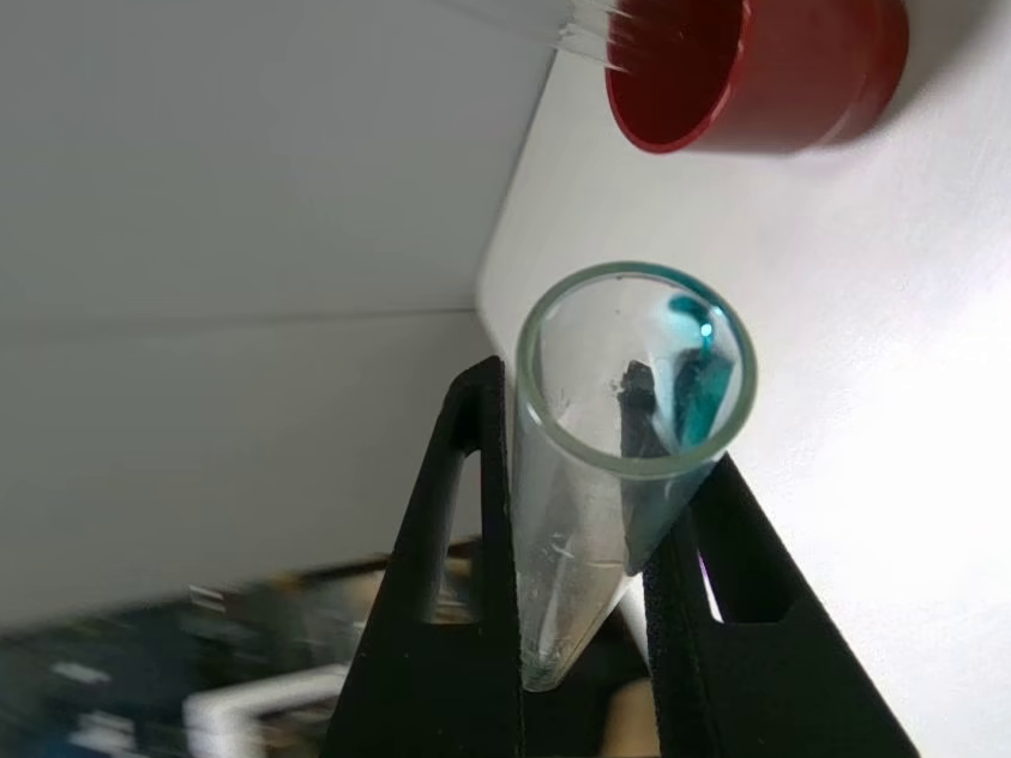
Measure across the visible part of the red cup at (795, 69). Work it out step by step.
True size ≈ 11.3 cm
Edges: (609, 69), (902, 69)
Size in the image = 902 - 609 = 293 px
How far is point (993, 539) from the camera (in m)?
0.289
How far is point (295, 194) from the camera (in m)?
0.535
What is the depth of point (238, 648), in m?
3.341
